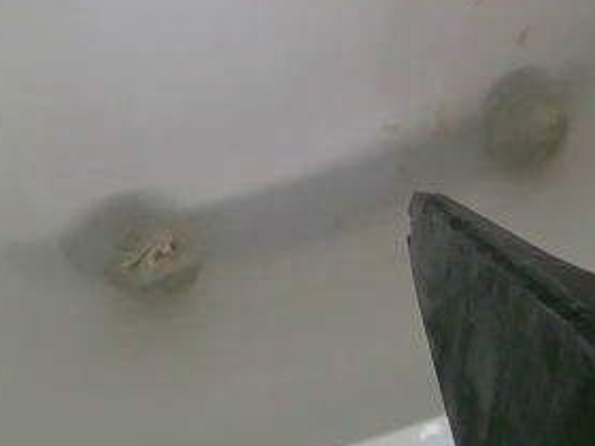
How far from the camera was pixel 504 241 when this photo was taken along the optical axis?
12.3 centimetres

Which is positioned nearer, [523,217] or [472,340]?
[472,340]

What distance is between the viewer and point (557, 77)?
0.34 meters

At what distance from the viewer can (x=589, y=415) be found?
94 millimetres

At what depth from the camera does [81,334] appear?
30.6 centimetres

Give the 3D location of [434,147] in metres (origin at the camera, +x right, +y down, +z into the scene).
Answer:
(0.054, -0.031, 0.340)

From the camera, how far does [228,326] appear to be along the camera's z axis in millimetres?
317

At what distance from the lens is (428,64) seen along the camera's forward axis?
324 mm

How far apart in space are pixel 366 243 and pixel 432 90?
6.6 centimetres

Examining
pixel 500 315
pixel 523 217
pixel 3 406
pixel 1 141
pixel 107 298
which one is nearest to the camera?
pixel 500 315

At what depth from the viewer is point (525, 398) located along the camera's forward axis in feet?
0.36

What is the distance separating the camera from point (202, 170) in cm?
31.1

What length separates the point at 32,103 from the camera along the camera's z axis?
0.919 ft

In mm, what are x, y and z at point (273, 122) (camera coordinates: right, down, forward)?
(-10, -38, 313)

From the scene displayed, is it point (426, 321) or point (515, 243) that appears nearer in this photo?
point (515, 243)

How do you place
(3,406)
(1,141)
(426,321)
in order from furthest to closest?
(1,141) → (3,406) → (426,321)

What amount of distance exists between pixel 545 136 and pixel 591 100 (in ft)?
0.10

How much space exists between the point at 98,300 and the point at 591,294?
0.23 metres

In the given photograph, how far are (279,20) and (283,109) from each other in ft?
0.11

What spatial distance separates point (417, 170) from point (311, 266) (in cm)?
5.7

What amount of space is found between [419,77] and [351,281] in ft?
0.27

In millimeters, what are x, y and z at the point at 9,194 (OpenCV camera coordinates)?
(-104, -10, 290)

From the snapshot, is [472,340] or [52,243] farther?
[52,243]
